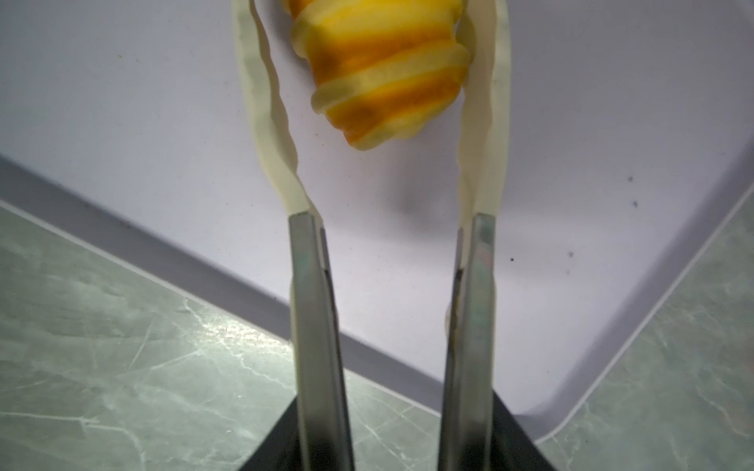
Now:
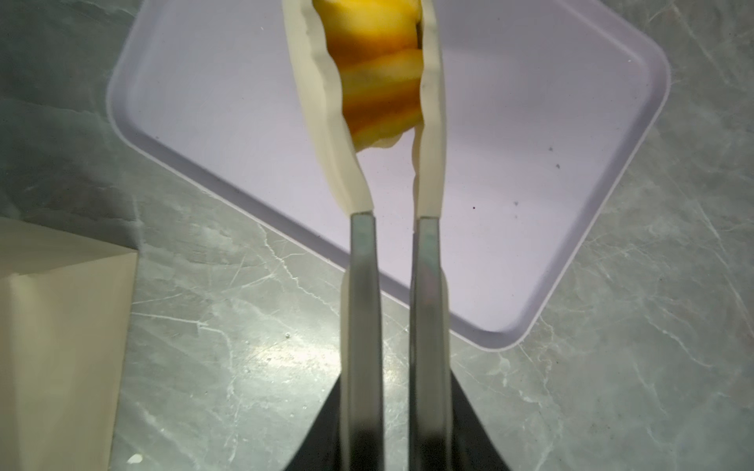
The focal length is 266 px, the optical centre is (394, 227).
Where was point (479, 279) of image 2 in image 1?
[506, 353]
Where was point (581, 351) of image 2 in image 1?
[615, 428]
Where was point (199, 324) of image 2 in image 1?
[84, 421]
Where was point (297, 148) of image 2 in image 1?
[232, 157]
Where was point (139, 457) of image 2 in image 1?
out of view
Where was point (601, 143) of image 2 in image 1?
[696, 174]
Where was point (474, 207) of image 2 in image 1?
[511, 259]
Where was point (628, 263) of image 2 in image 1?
[692, 328]
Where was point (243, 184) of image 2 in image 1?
[136, 214]
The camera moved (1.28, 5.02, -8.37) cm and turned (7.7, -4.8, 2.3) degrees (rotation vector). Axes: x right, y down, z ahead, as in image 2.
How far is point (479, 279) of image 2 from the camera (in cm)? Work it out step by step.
Same point in image 1: (506, 353)
Lens distortion: small
Corrected for the turn = (506, 353) rotated by (-7.7, 4.8, -2.3) degrees = (550, 401)
Disparity in y = 401 - 279 = 122 px
Pixels from centre = 401 - 227 = 174 px
Depth = (focal length * move down - pixels from centre * move ahead) / disparity = (266 * 5.02 - 174 * (-8.37)) / 122 = (1335.32 - (-1456.38)) / 122 = 2791.7 / 122 = 22.9 cm
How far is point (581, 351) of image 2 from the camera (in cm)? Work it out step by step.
Same point in image 1: (615, 428)
Lens distortion: small, but non-square pixels can throw off triangulation
Estimated depth ~ 24.6 cm
